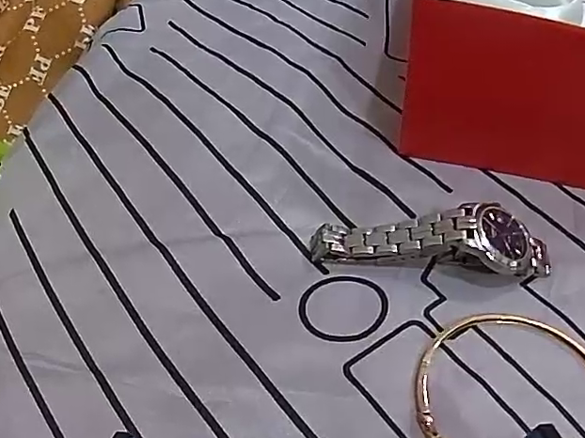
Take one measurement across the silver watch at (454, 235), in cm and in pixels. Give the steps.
True size ≈ 7.1 cm
Edges: (325, 224), (541, 243)
Size in pixels = √((541 − 325)² + (243 − 224)²) = 217 px
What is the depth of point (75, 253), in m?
0.18
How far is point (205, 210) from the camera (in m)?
0.19
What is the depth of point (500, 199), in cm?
19.9
